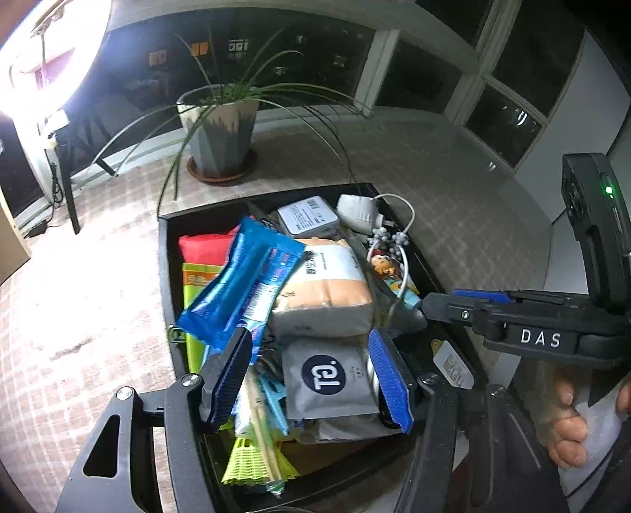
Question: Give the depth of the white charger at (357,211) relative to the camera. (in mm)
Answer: Somewhere near 328 millimeters.

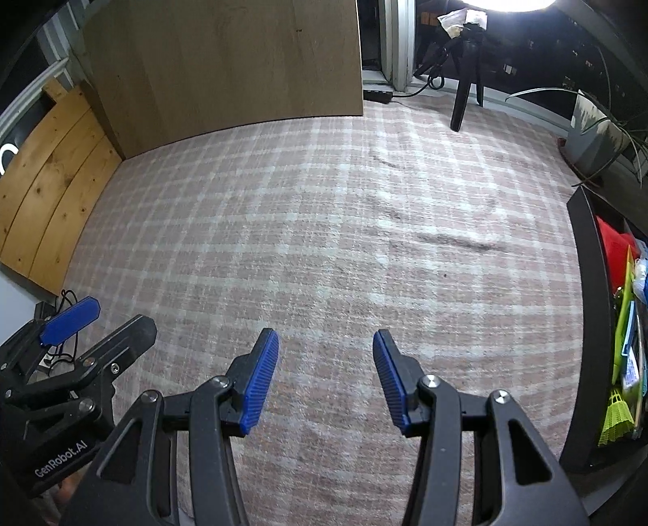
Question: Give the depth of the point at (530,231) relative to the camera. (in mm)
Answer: Somewhere near 254 millimeters.

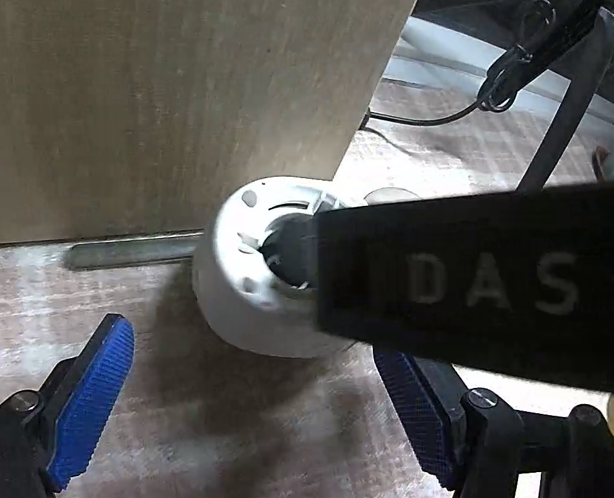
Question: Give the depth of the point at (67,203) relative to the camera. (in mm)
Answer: Somewhere near 120 millimeters.

